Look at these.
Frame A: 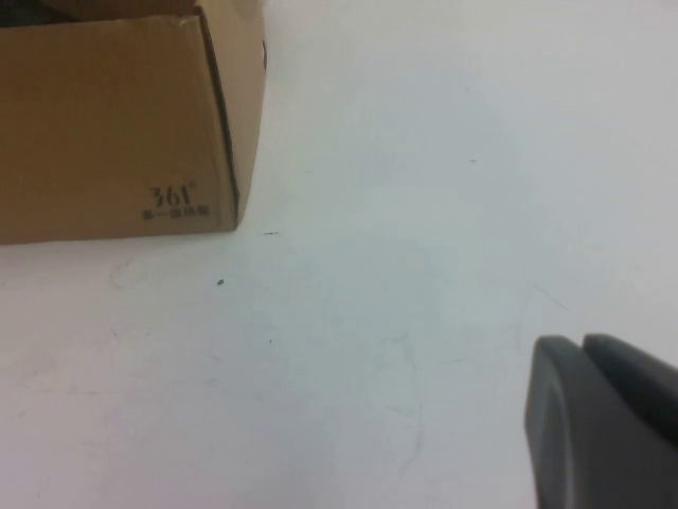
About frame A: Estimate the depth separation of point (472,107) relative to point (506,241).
4.8 inches, approximately.
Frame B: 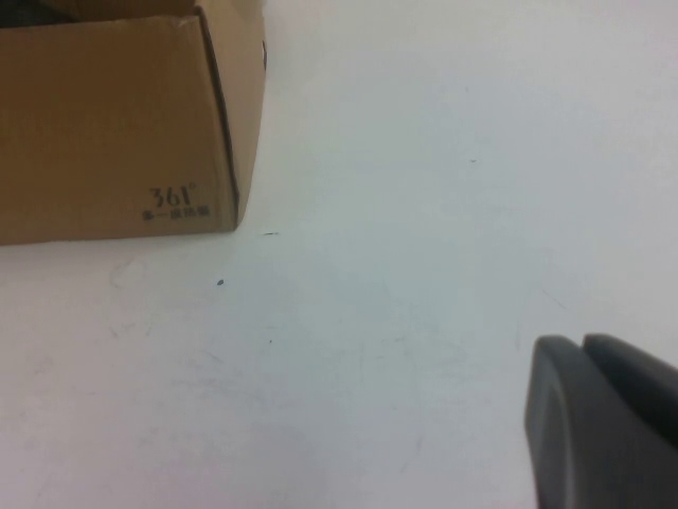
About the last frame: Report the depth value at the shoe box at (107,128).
12.4 inches or so.
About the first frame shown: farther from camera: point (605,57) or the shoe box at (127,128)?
Point (605,57) sits farther back.
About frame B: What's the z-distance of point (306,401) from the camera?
It's 10.8 inches away.
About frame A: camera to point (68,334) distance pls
That's 12.4 inches.
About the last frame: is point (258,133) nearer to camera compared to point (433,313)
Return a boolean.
False
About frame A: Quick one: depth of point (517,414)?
About 10.4 inches from the camera.
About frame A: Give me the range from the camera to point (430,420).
Around 10.4 inches.
